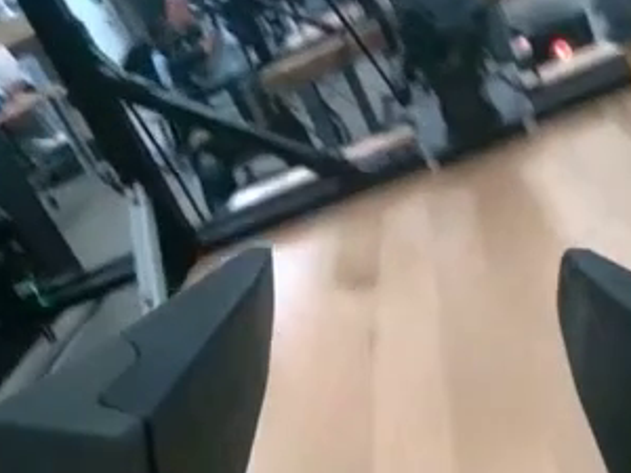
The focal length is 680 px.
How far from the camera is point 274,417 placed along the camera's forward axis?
0.42 metres

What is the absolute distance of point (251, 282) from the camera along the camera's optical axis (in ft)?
0.30

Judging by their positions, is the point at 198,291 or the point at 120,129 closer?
the point at 198,291

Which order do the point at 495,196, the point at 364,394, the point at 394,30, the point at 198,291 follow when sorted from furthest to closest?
the point at 394,30, the point at 495,196, the point at 364,394, the point at 198,291

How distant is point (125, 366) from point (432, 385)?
0.33 metres

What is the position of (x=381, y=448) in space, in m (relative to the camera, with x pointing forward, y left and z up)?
(0.358, -0.034, -0.108)

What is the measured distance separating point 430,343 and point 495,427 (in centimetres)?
8.7

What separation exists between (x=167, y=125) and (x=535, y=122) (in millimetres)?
416

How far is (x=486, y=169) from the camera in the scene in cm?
58.3

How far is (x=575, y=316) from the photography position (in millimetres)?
100

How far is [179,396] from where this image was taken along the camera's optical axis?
67mm

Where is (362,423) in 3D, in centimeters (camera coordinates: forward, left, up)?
(38.1, -2.6, -10.1)

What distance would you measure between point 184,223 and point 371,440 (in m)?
0.48

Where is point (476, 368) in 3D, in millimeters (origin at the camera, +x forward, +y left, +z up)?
(374, -88, -71)

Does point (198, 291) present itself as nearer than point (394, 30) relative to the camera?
Yes

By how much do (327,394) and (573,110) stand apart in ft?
1.18

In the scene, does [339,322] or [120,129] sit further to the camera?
[120,129]

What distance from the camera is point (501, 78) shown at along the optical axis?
707 mm

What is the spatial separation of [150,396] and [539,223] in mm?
437

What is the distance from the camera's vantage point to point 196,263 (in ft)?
2.59

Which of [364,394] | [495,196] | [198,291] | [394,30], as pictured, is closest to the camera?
[198,291]

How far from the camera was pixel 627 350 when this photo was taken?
8.4cm

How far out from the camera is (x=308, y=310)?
0.52 meters
